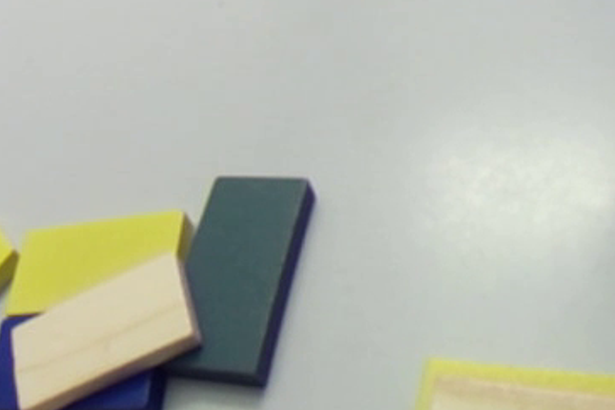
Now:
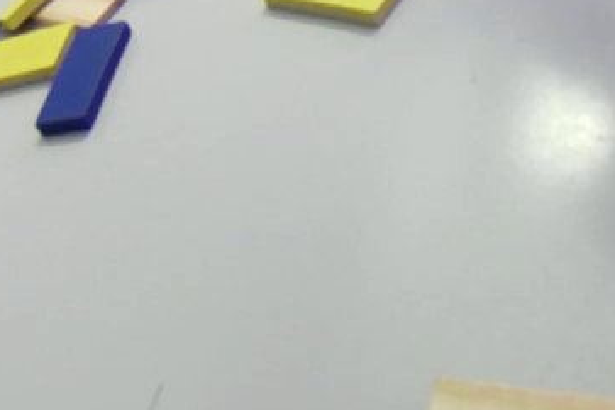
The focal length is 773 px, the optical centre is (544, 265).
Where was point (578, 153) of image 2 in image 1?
out of view
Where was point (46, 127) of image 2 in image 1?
out of view
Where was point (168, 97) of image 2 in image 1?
out of view
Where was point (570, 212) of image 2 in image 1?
out of view
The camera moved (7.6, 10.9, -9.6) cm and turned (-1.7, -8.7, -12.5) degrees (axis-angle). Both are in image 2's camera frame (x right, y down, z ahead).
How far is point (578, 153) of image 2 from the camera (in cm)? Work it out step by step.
In image 1: out of view, so can't triangulate
Depth by eye: about 18.3 cm
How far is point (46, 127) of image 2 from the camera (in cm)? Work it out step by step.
In image 1: out of view, so can't triangulate
Depth by eye: about 19.7 cm
